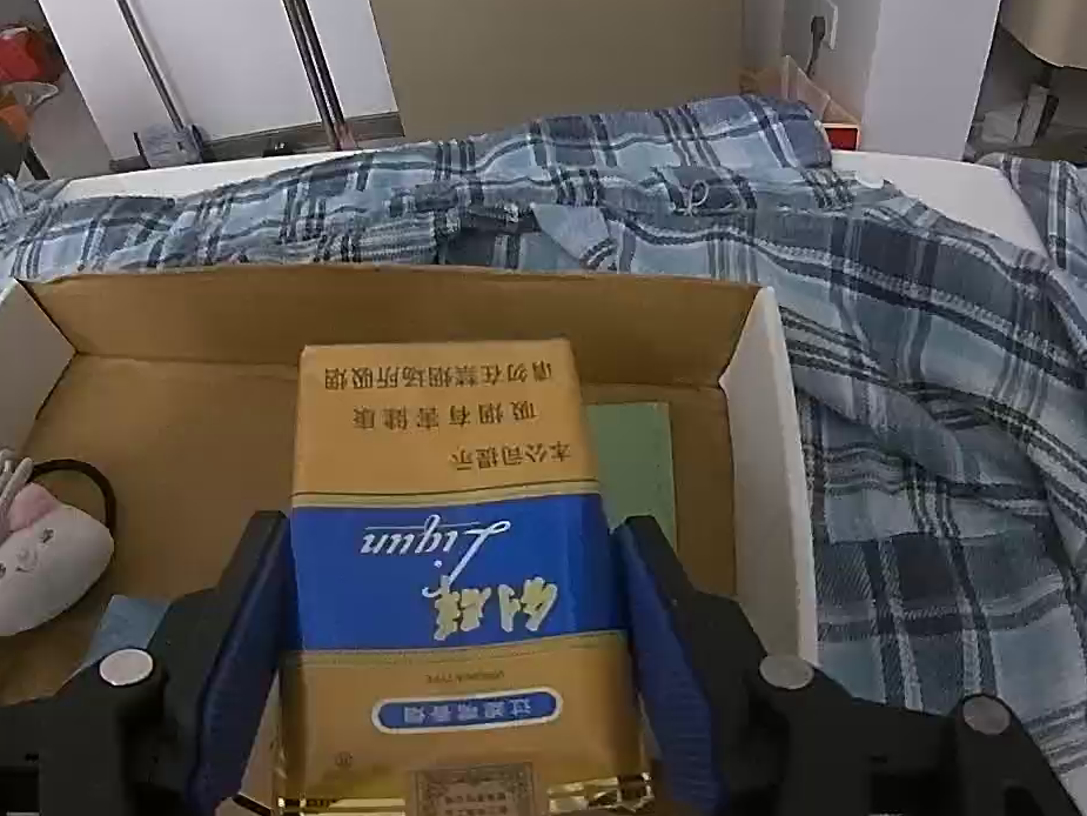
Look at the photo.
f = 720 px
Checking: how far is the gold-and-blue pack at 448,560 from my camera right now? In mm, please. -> roughly 113 mm
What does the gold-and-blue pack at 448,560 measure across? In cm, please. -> roughly 5.2 cm
